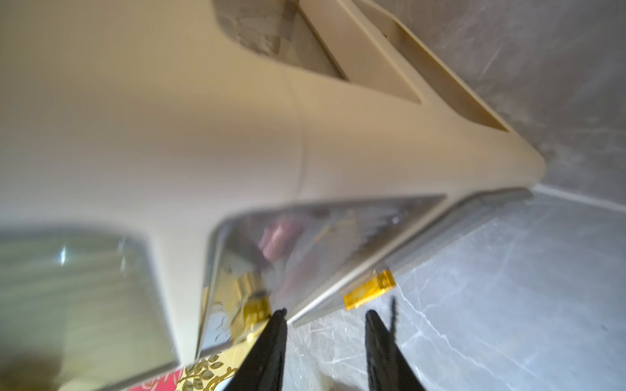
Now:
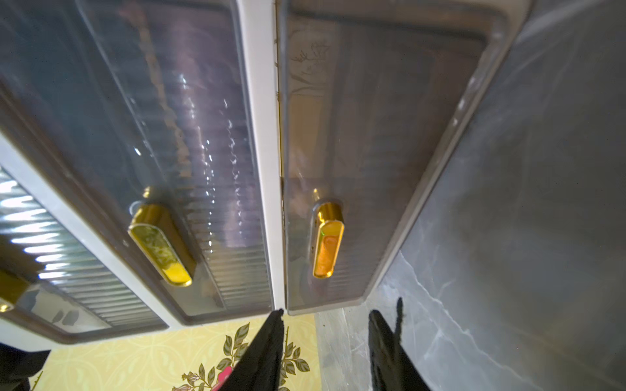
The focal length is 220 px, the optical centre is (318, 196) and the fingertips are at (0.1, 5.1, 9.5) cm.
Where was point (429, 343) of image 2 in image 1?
[408, 338]
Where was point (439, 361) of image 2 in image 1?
[416, 349]
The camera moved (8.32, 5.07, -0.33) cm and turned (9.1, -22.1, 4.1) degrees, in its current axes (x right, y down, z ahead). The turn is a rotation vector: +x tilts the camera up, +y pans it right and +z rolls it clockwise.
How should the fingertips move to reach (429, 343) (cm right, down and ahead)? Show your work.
In image 1: (408, 338)
Lens distortion: small
Corrected for the turn = (408, 338) rotated by (-9.1, 22.1, -4.1) degrees = (581, 443)
Shift in x = 581 - 429 = 152 px
Pixels from centre = 581 - 318 = 263 px
Depth = (focal length × move right - pixels from centre × move ahead) / shift = (220 × 8.32 - 263 × (-0.33)) / 152 = (1830.4 - (-86.79)) / 152 = 1917.19 / 152 = 12.6 cm
Right of the camera ≈ 6.4 cm
Down from the camera ≈ 7.9 cm
Offset = (right, down, depth) - fingertips = (6.4, 7.9, 12.6) - (0.1, 5.1, 9.5) = (6.3, 2.8, 3.1) cm
Would the fingertips close on that exact spot? no
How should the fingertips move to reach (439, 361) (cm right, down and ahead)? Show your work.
In image 1: (416, 349)
Lens distortion: small
Corrected for the turn = (416, 349) rotated by (-9.1, 22.1, -4.1) degrees = (602, 467)
Shift in x = 602 - 439 = 163 px
Pixels from centre = 602 - 318 = 284 px
Depth = (focal length × move right - pixels from centre × move ahead) / shift = (220 × 8.32 - 284 × (-0.33)) / 163 = (1830.4 - (-93.72)) / 163 = 1924.12 / 163 = 11.8 cm
Right of the camera ≈ 6.5 cm
Down from the camera ≈ 8.3 cm
Offset = (right, down, depth) - fingertips = (6.5, 8.3, 11.8) - (0.1, 5.1, 9.5) = (6.4, 3.2, 2.3) cm
Would the fingertips close on that exact spot? no
